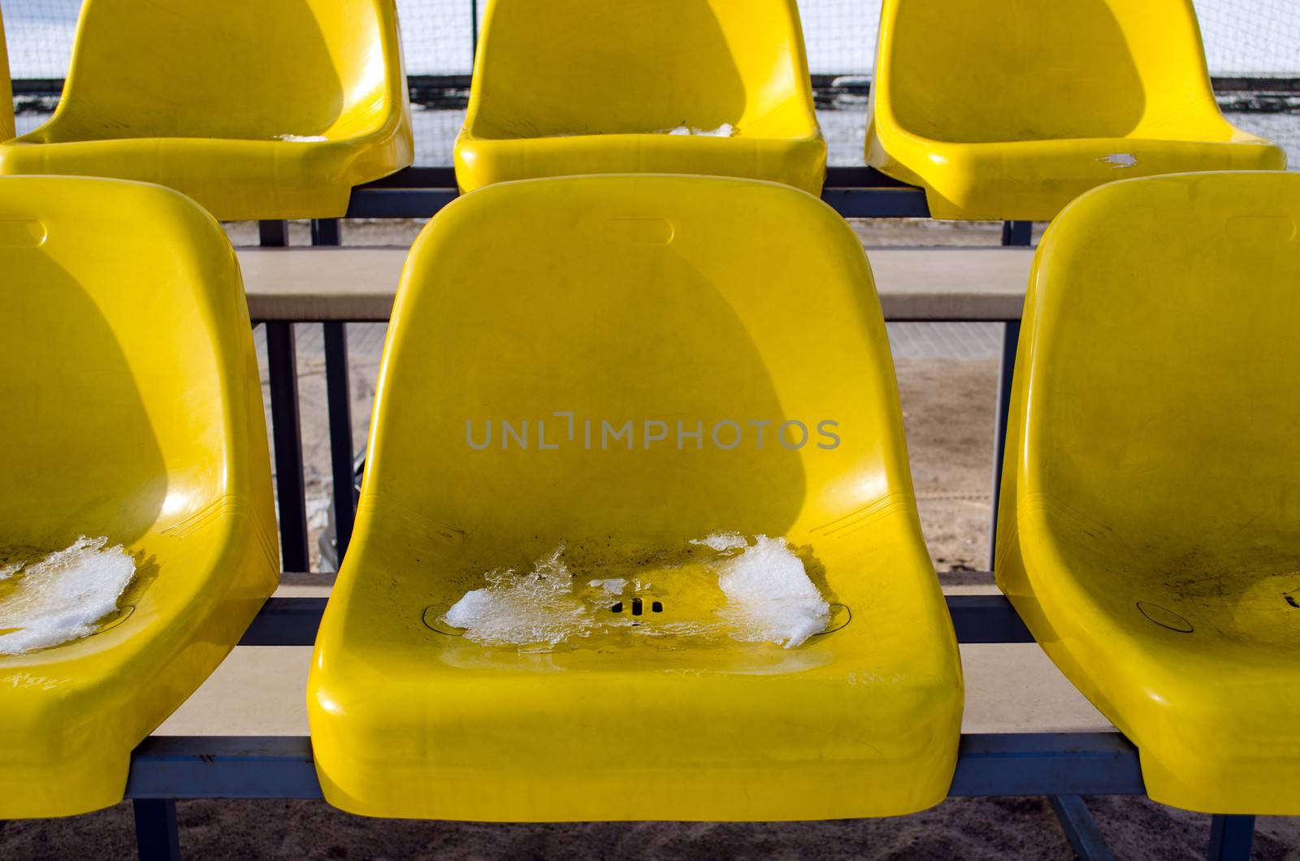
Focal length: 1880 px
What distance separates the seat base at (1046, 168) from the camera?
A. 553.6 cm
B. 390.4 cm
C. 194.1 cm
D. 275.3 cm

C.

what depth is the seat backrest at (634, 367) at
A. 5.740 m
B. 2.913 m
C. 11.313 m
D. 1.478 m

D.

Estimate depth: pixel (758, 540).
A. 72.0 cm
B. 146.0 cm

B.

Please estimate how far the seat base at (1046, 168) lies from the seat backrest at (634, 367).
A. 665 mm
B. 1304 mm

A.

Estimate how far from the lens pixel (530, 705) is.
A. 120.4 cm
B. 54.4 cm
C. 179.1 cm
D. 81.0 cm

A.

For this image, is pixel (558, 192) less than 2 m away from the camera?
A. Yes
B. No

A.

